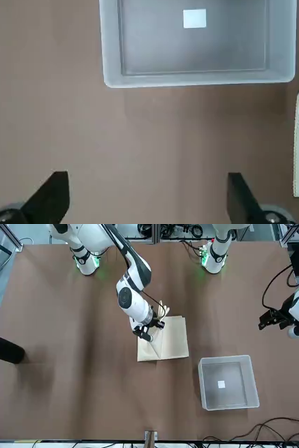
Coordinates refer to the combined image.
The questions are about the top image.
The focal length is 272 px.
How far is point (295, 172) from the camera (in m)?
0.57
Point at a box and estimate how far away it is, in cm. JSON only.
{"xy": [198, 9], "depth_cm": 54.5}
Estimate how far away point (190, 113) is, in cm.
57.1
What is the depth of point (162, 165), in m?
0.59
